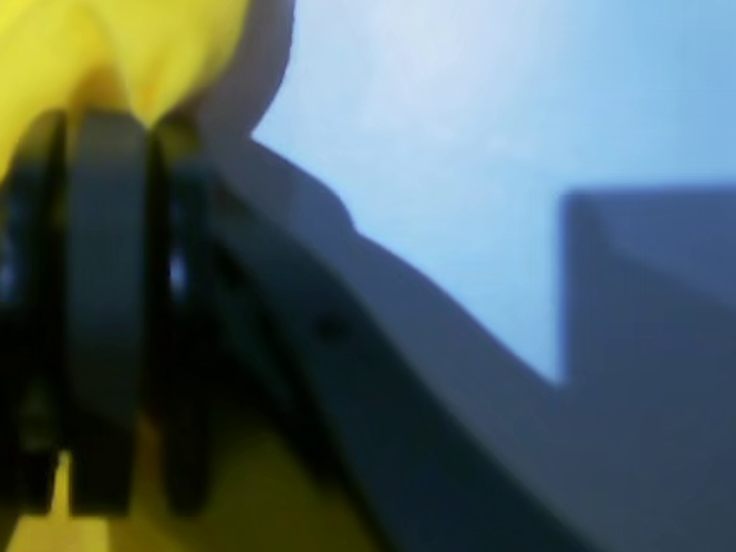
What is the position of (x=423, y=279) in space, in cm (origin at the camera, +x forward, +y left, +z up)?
(12.3, -0.6, 0.0)

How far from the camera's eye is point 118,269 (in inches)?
3.45

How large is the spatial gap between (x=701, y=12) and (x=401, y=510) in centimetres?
7.5

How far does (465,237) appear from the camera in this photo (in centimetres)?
12.1

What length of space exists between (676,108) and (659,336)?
26 millimetres

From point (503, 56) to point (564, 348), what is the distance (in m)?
0.036

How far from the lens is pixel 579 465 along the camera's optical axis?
12.2 centimetres

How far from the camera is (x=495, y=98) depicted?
4.71 inches

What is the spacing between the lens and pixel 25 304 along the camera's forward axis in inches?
3.34

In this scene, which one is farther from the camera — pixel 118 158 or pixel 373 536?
pixel 118 158

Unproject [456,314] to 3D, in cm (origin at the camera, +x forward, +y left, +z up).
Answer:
(12.2, -1.0, -0.5)

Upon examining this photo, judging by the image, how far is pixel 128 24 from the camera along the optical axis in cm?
11.0

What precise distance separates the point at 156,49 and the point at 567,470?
72 mm

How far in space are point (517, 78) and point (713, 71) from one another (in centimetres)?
2.0

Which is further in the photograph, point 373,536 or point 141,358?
point 141,358

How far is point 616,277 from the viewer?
0.392 feet

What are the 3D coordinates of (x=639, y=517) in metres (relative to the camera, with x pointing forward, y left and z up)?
(0.121, -0.030, -0.029)

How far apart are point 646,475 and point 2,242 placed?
0.263 ft

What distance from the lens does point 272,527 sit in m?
0.085

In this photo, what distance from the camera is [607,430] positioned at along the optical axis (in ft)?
0.397
